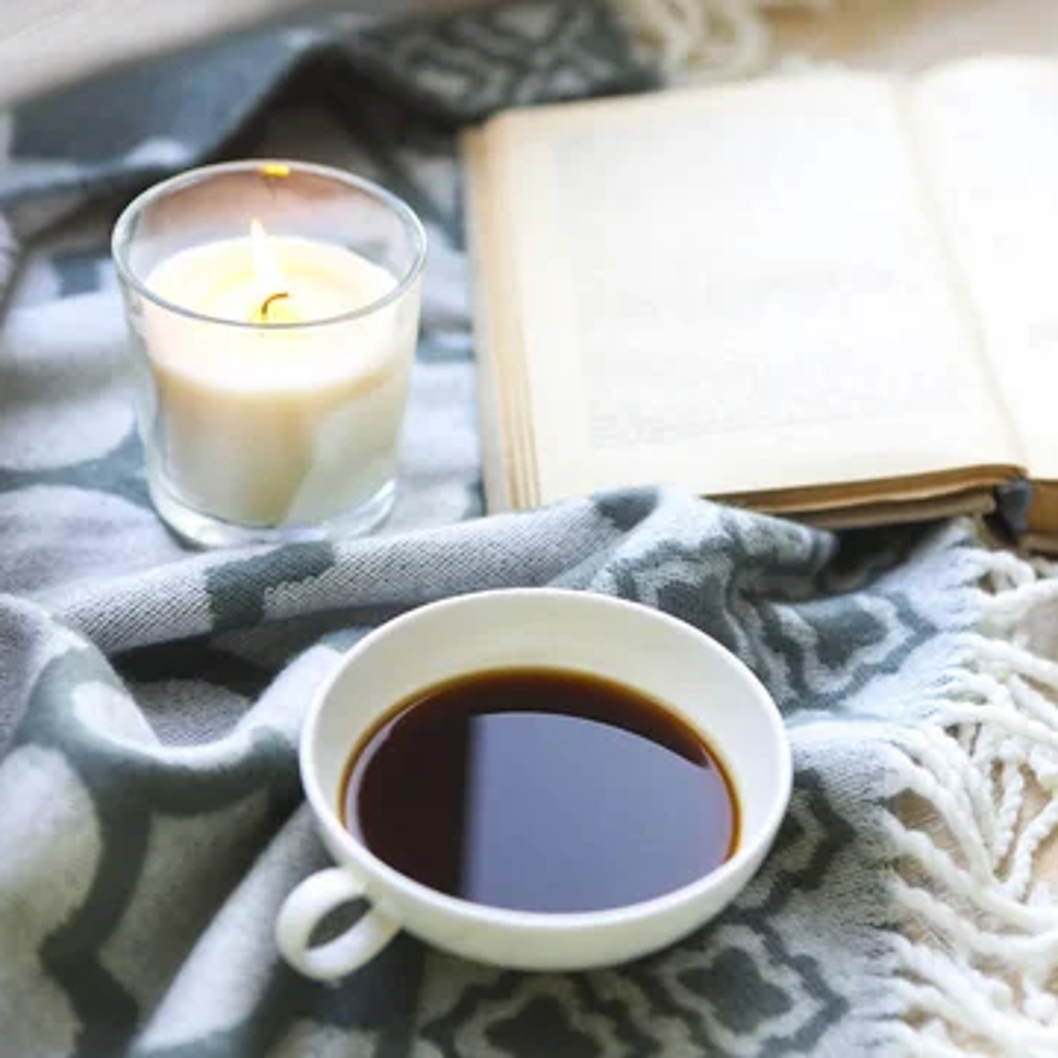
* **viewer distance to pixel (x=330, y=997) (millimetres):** 567
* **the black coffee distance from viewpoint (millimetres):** 580
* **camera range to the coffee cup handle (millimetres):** 538
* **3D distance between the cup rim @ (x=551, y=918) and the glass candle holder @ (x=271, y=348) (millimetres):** 168
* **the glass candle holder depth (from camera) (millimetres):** 629
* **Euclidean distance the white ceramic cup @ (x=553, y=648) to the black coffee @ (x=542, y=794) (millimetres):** 39
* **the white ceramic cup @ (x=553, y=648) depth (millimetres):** 603
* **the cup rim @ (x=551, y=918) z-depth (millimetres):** 529
